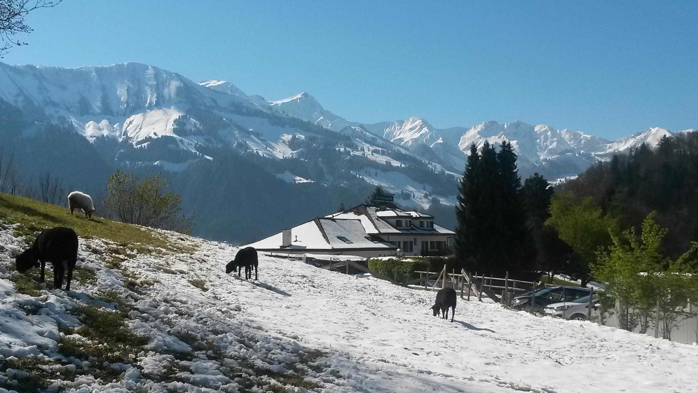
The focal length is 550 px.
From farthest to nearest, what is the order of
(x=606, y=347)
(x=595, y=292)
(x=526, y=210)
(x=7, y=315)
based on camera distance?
(x=526, y=210) → (x=595, y=292) → (x=606, y=347) → (x=7, y=315)

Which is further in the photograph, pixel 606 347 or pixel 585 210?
pixel 585 210

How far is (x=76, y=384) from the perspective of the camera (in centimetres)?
721

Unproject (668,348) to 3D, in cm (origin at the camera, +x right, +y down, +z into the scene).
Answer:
(1138, 541, 1964)

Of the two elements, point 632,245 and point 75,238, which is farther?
point 632,245

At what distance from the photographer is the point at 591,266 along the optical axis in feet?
105

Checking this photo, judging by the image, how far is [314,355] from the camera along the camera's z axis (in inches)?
452

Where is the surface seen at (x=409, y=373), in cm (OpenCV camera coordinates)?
(123, 361, 1122)

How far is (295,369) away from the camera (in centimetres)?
1013

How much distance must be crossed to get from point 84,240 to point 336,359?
11.7 metres

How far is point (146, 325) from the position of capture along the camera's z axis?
10461 millimetres

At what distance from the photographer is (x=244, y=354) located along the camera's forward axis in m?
10.3

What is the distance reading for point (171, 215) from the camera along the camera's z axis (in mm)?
54094

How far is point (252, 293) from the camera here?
19109mm

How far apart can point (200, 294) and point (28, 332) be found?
766cm

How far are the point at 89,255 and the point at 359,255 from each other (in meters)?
57.4

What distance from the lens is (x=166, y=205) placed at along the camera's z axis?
51625 millimetres

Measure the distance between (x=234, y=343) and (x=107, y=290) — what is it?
366cm

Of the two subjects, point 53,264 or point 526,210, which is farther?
point 526,210

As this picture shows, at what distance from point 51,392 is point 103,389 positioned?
62cm

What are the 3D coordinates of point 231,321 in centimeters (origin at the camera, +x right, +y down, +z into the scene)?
(-274, 293, 1291)

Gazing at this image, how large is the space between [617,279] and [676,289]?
98.5 inches

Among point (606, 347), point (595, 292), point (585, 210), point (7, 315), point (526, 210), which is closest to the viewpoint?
point (7, 315)
